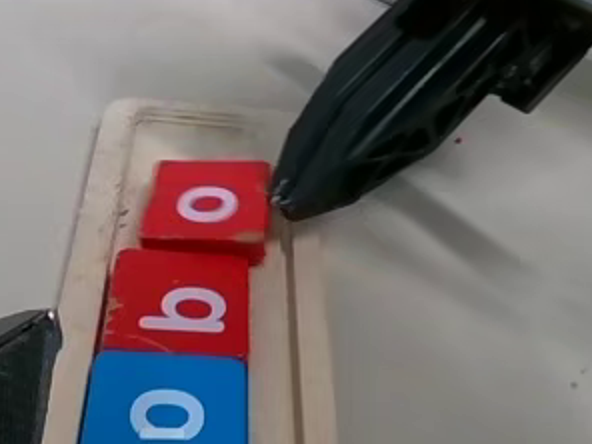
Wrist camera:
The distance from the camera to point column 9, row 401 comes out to 0.08 m.
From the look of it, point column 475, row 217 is 0.23 m from the camera.
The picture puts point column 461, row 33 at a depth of 0.20 m.
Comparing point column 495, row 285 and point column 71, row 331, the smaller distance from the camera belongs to point column 71, row 331.
